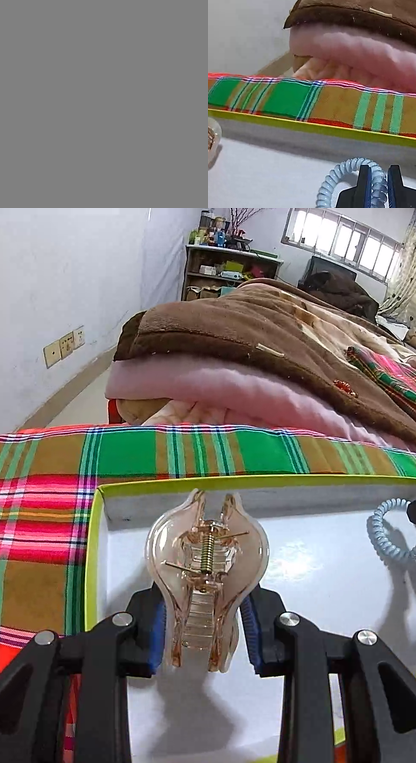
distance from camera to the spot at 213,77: 31.7 cm
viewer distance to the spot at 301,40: 40.4 cm
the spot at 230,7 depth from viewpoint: 84.1 cm
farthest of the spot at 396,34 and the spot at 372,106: The spot at 396,34
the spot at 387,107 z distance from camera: 18.2 cm
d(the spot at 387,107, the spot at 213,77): 27.2 cm
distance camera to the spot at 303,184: 15.5 cm
